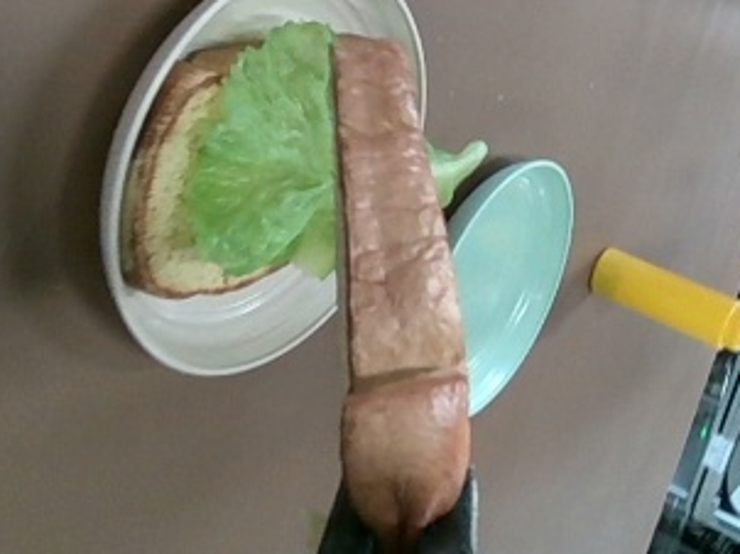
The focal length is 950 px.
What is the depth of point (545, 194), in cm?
71.0
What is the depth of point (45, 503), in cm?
40.5
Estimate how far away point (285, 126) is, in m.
0.398
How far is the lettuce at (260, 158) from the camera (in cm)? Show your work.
Real span ≈ 9.3 cm
Edges: (260, 45), (260, 268)
Span in pixels = 268 - 45 = 223 px
Depth = focal length × real span / span in pixels = 950 × 9.3 / 223 = 39.6 cm
